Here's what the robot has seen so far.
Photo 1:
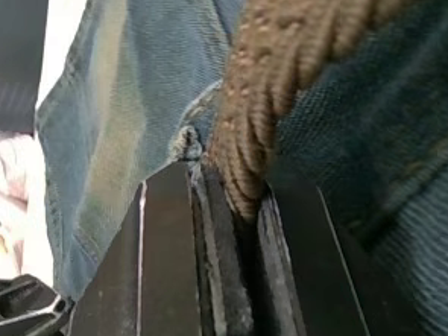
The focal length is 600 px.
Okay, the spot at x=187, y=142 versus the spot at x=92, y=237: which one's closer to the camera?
The spot at x=187, y=142
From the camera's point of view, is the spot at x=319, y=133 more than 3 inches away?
Yes
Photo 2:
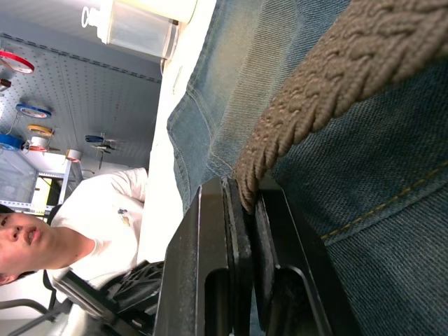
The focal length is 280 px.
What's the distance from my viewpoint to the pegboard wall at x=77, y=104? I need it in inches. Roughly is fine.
About 38 inches
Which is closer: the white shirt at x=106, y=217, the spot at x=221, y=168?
The spot at x=221, y=168
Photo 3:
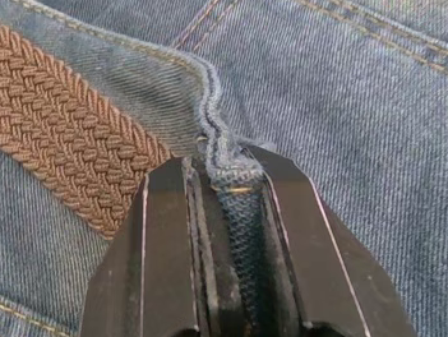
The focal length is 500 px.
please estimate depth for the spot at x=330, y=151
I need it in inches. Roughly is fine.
About 5 inches
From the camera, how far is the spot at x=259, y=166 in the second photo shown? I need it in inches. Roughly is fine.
About 3 inches
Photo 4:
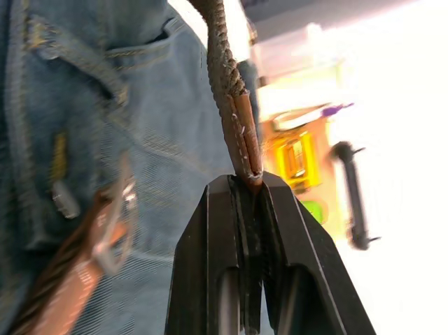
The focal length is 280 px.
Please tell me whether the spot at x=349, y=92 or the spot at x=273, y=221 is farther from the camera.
The spot at x=349, y=92
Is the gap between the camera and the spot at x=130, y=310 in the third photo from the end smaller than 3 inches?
No
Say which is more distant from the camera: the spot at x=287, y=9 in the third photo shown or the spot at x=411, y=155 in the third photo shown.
The spot at x=287, y=9 in the third photo shown
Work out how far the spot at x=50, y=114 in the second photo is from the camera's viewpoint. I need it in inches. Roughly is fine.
About 40 inches
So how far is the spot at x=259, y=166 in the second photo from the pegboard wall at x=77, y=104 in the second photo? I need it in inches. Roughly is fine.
About 41 inches
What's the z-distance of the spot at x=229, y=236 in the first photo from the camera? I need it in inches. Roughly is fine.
About 3 inches
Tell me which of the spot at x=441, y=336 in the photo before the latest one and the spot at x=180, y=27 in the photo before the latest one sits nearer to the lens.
The spot at x=441, y=336 in the photo before the latest one
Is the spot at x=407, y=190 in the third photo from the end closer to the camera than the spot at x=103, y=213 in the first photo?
Yes
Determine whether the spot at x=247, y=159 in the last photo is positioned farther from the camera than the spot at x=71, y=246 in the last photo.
No
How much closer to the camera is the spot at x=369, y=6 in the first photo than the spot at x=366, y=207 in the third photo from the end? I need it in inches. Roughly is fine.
1 inch
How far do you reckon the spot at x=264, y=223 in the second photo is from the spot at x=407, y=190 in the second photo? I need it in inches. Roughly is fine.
About 2 inches
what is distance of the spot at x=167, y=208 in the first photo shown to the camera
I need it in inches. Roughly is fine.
About 3 inches
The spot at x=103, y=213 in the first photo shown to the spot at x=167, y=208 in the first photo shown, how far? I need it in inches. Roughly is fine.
About 8 inches
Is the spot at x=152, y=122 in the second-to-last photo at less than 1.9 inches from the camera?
No
